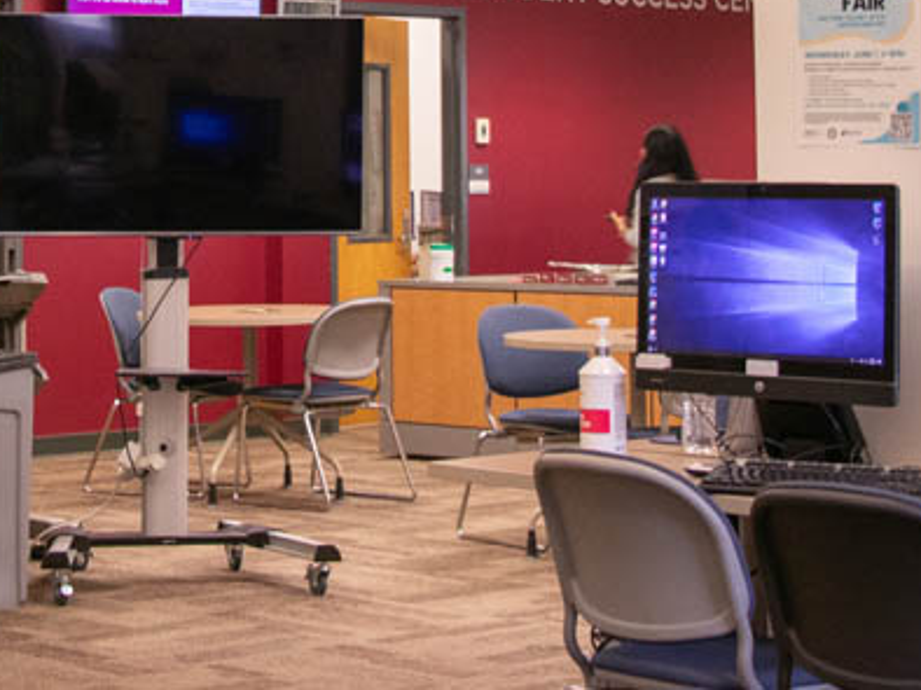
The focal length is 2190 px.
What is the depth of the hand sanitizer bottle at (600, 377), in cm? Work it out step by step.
Edge pixels: (603, 318), (603, 451)
Physical size ≈ 27.0 cm
Size in pixels = 451 - 318 = 133 px
Distance = focal length · physical size / size in pixels = 2190 · 27.0 / 133 = 444.6 cm
